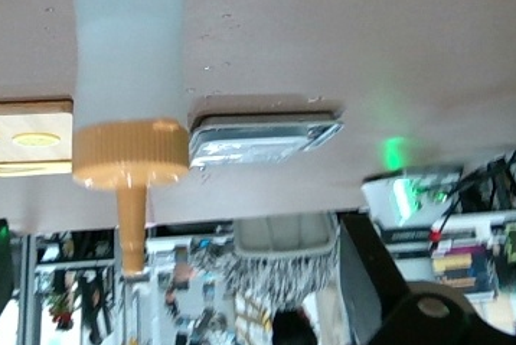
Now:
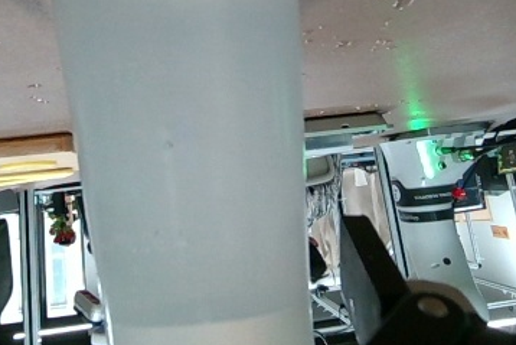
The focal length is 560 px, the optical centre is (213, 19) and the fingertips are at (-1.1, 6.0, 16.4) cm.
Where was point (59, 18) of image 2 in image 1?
out of view
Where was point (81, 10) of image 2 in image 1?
out of view
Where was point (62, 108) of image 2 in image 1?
[67, 53]
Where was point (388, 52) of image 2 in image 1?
[291, 0]
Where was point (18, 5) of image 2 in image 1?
out of view
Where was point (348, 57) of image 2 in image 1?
[264, 5]
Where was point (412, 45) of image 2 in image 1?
out of view
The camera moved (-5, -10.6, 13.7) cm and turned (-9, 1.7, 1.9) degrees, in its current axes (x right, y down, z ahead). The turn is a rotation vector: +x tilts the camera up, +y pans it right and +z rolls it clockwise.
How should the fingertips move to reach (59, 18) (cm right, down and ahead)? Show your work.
In image 1: out of view, so can't triangulate
Depth ≈ 15.6 cm
Right of the camera = (x - centre x) · depth / focal length = (59 - 213) · 15.6 / 560 = -4.3 cm
Down from the camera = (y - centre y) · depth / focal length = (18 - 19) · 15.6 / 560 = 0.0 cm
From the fingertips = (right, down, depth) - fingertips = (-4.3, 0.0, 15.6) - (-1.1, 6.0, 16.4) = (-3.2, -6.0, -0.8) cm
Between the fingers? no
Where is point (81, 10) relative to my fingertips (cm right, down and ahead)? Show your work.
In image 1: out of view, so can't triangulate
Depth ≈ 14.7 cm
Right of the camera = (x - centre x) · depth / focal length = (81 - 213) · 14.7 / 560 = -3.5 cm
Down from the camera = (y - centre y) · depth / focal length = (10 - 19) · 14.7 / 560 = -0.2 cm
From the fingertips = (right, down, depth) - fingertips = (-3.5, -0.2, 14.7) - (-1.1, 6.0, 16.4) = (-2.4, -6.2, -1.7) cm
Between the fingers? no
